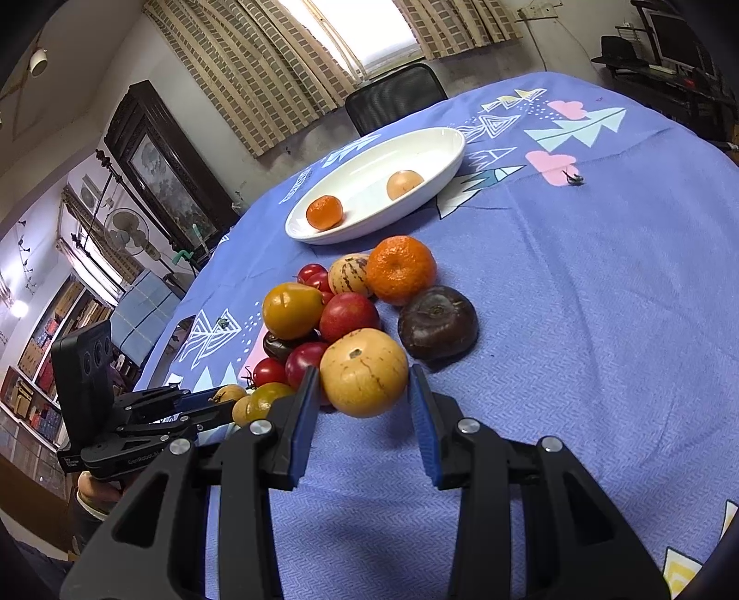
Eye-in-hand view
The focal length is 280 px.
### Depth reading at the speckled yellow fruit, in cm?
10.3 centimetres

### Please report the distance between the lens and the white plate. [cm]
32.2 centimetres

### open gripper how much for the speckled yellow fruit, in cm?
3.6 centimetres

